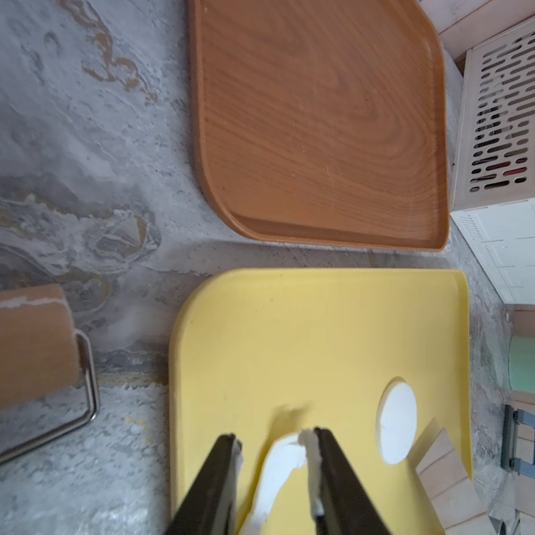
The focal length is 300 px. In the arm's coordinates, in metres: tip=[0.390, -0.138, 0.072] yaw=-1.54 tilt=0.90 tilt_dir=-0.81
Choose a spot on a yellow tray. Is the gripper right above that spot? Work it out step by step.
Yellow tray: pixel (292, 344)
Where the gripper would land: (192, 401)
Offset right in the picture ~ 0.064 m
Offset up in the picture ~ 0.018 m
Picture right, in the arm's axes = (cos(yaw), sin(yaw)) = (cos(-1.54), sin(-1.54)) = (0.031, -1.000)
Picture up, in the arm's axes = (-sin(yaw), cos(yaw)) = (1.000, 0.031)
Move = offset right * picture right + offset up * picture up = 0.064 * (0.031, -1.000) + 0.018 * (1.000, 0.031) = (0.020, -0.063) m
Goal = tip + move = (0.390, -0.138) + (0.020, -0.063) = (0.410, -0.201) m
Distance to move = sqrt(0.020**2 + (-0.063)**2) = 0.066 m
Lined up (within 0.02 m)? 0.066 >= 0.02, so no
